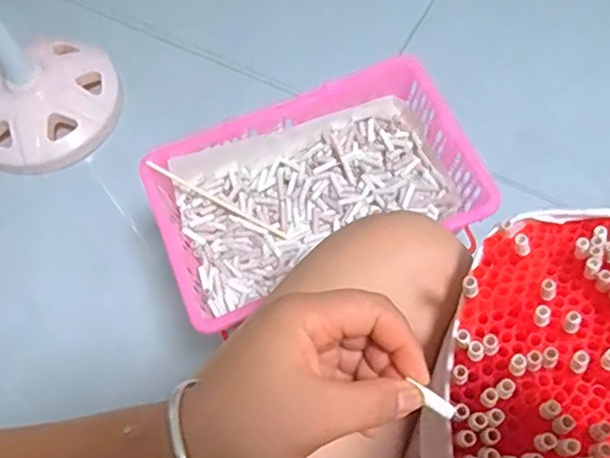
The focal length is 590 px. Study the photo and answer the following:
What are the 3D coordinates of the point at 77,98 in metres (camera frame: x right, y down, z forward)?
(-0.389, -0.224, 1.002)

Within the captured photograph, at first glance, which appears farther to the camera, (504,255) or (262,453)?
(504,255)

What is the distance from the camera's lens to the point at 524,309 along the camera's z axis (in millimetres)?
352

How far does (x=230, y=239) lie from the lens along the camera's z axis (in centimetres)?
64.7

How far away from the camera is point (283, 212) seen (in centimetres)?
66.8

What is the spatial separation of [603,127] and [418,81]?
59.4 centimetres

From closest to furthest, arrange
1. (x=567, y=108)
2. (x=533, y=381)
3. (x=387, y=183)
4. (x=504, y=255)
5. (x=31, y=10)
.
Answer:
(x=533, y=381) < (x=504, y=255) < (x=387, y=183) < (x=567, y=108) < (x=31, y=10)

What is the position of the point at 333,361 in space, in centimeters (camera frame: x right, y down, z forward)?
(1.5, 7.0, 30.8)

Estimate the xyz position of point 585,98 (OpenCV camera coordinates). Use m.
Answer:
(0.530, -0.247, 1.107)

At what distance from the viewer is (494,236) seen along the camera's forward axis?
15.11 inches

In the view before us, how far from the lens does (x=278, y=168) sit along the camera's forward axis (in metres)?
0.68

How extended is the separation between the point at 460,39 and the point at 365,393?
103.2 cm

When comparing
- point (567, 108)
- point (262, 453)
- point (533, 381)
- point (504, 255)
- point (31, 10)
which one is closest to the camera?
point (262, 453)

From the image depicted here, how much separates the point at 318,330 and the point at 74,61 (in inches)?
37.00

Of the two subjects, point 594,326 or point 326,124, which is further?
point 326,124

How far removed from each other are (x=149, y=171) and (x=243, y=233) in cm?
12.2

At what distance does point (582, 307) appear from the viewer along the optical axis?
36.2cm

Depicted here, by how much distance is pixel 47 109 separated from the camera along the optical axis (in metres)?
0.99

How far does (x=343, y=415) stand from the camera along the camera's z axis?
25.6cm

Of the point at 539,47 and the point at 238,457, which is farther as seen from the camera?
the point at 539,47

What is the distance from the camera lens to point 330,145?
677 mm

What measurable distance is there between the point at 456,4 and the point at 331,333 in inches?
42.39

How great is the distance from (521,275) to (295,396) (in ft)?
0.58
